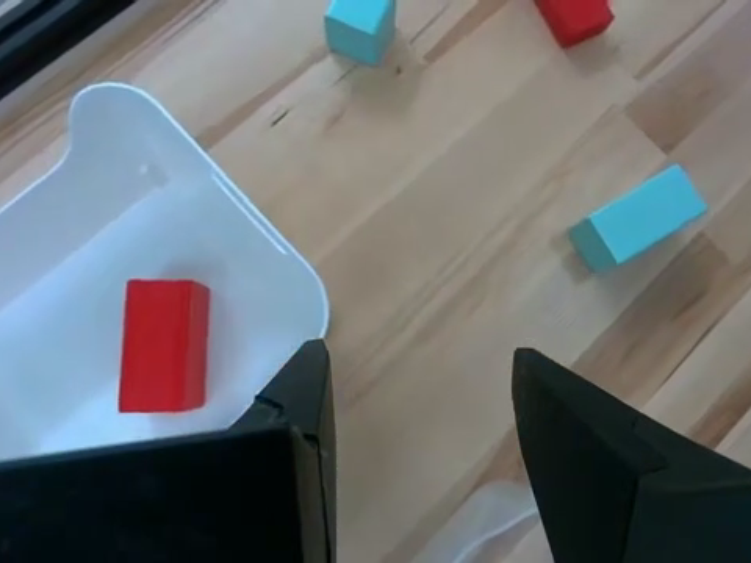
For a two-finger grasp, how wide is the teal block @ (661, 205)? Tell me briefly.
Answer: 2.9 cm
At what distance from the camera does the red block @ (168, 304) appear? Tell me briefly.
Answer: Close to 23.2 cm.
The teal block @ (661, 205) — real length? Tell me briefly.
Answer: Approximately 6.6 cm.
